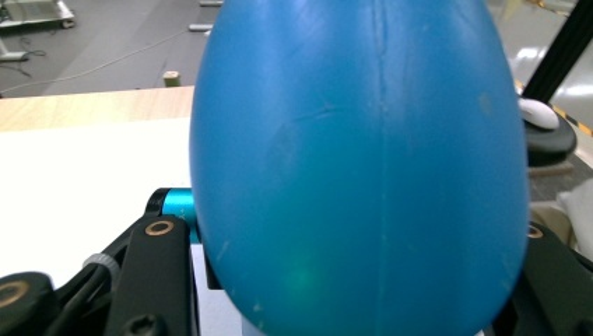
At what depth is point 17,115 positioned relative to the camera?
14.81 inches

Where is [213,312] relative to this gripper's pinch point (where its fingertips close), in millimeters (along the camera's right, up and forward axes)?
(-65, -91, 90)

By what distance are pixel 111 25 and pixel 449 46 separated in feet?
7.744

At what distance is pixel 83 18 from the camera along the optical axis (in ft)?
6.389

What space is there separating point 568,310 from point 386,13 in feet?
0.193

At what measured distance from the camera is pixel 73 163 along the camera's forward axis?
30.4 cm

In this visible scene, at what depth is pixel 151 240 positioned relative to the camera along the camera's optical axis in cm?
7.4

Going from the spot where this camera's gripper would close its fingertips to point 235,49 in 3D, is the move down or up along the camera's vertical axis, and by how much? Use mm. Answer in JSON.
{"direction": "up", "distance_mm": 29}

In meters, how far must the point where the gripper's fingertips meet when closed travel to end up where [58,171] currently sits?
0.304

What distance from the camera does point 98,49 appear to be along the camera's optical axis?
5.360 ft

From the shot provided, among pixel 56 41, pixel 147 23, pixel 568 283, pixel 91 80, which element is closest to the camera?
pixel 568 283

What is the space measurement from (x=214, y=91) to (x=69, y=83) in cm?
172.1

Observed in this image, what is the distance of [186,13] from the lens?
215.3 centimetres

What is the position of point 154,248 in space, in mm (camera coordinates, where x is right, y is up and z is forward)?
(-33, -19, 70)

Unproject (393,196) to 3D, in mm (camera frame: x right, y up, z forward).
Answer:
(16, -5, 50)

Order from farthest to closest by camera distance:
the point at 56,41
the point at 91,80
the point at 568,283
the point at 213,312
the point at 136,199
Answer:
the point at 56,41
the point at 91,80
the point at 136,199
the point at 213,312
the point at 568,283

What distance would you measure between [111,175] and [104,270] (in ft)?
0.846

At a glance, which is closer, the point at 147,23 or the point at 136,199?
the point at 136,199

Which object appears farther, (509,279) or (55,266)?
(55,266)

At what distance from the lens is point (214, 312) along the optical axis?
203 millimetres

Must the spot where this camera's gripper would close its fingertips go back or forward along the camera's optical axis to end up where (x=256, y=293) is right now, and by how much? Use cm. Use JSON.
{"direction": "back", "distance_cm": 5.3}

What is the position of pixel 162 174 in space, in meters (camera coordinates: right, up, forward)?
(-0.131, -0.007, 0.299)

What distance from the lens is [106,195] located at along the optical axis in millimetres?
275

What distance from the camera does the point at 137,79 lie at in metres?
1.446

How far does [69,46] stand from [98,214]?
1.880m

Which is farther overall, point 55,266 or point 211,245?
point 55,266

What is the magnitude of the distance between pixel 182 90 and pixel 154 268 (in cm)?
42.4
